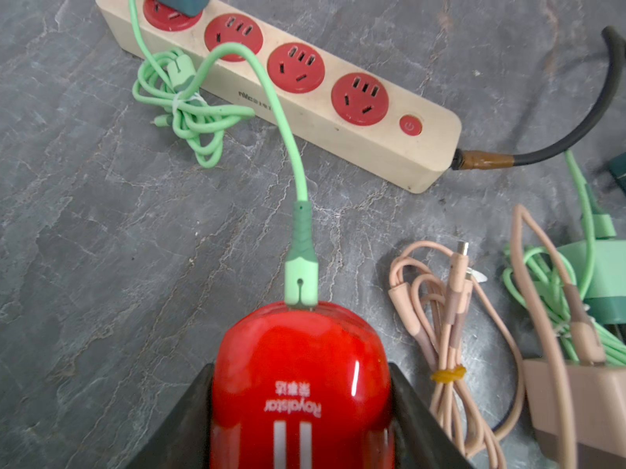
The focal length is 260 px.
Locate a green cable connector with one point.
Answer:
(300, 280)

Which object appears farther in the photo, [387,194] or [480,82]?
[480,82]

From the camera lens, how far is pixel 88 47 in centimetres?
18.1

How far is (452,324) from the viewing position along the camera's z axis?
0.443 ft

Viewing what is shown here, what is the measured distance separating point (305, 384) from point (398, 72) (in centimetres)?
22.5

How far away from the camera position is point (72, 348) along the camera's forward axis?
0.132 m

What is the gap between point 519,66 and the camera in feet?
0.758

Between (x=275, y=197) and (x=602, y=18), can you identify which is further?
(x=602, y=18)

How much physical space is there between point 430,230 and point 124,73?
0.235 meters

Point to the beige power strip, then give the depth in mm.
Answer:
[424, 162], 156 mm

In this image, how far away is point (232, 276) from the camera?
15.2cm

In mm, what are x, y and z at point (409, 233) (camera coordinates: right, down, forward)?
(63, -1, 175)

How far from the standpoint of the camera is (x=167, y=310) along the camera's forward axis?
14.3cm

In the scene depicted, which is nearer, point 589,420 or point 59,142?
point 589,420

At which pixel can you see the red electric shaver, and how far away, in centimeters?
[300, 386], 6.3 centimeters

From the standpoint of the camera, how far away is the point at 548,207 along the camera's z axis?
19.5cm

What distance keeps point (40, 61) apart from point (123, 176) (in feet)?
0.346

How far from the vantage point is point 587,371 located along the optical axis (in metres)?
0.131

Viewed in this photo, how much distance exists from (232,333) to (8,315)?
14.9 cm

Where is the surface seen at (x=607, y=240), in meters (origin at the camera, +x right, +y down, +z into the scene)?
(0.177, 0.003, 0.165)
